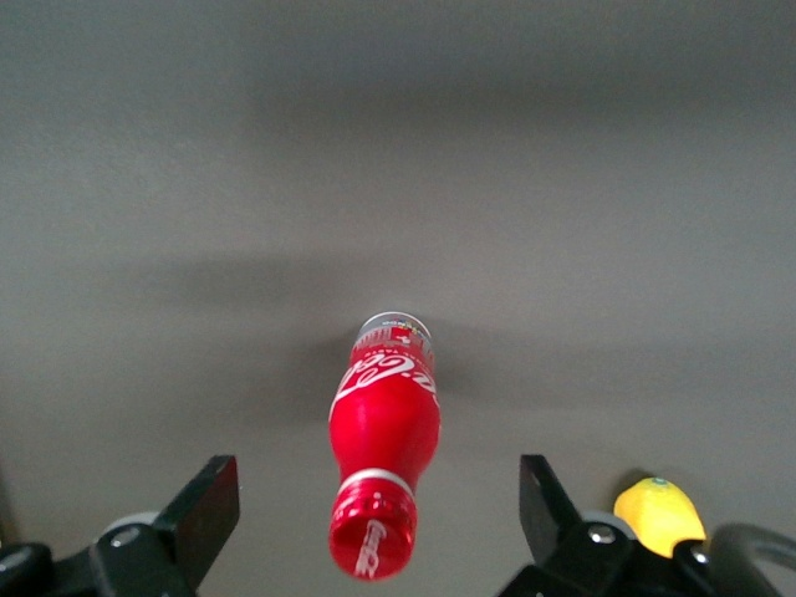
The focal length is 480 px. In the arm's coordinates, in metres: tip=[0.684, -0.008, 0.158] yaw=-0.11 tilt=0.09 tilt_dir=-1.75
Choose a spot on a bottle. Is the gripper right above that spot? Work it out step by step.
Bottle: at (383, 424)
Where the gripper would land: (377, 432)
Offset right in the picture ~ 0.002 m
Offset up in the picture ~ 0.000 m
Picture right, in the arm's axes = (cos(yaw), sin(yaw)) = (cos(-0.11), sin(-0.11)) = (0.994, -0.110)
Picture up, in the arm's axes = (-sin(yaw), cos(yaw)) = (0.110, 0.994)
Move = offset right * picture right + offset up * picture up = 0.002 * (0.994, -0.110) + 0.000 * (0.110, 0.994) = (0.002, 0.000) m
New position = tip + move = (0.684, -0.008) + (0.002, 0.000) = (0.686, -0.008) m
Distance to move = sqrt(0.002**2 + 0.000**2) = 0.002 m
Lined up (within 0.02 m)? 0.002 < 0.02, so yes
